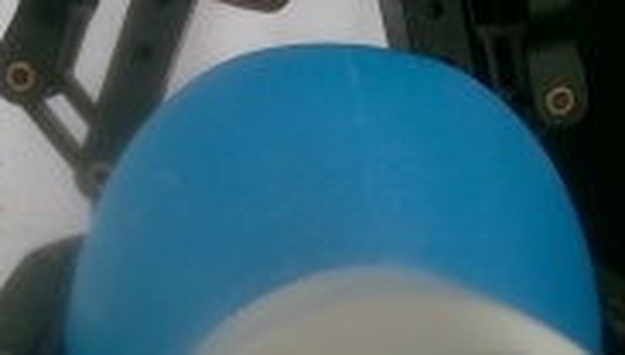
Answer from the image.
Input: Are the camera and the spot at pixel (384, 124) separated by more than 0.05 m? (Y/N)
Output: Y
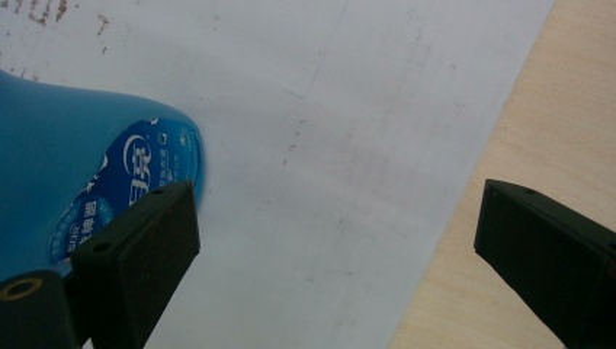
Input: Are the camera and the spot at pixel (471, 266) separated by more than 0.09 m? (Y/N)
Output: Y
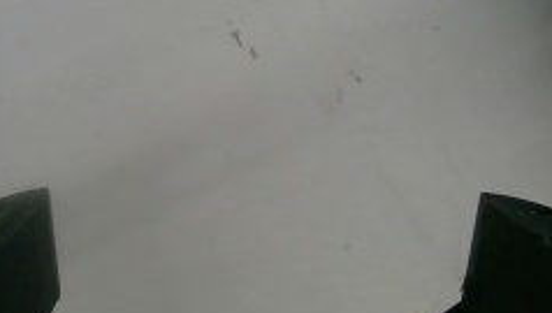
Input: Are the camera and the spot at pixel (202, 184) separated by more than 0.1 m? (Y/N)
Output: Y
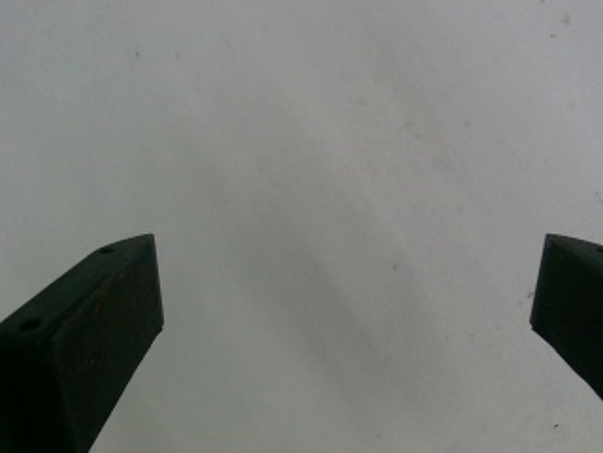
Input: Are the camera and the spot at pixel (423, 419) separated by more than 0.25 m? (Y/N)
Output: N
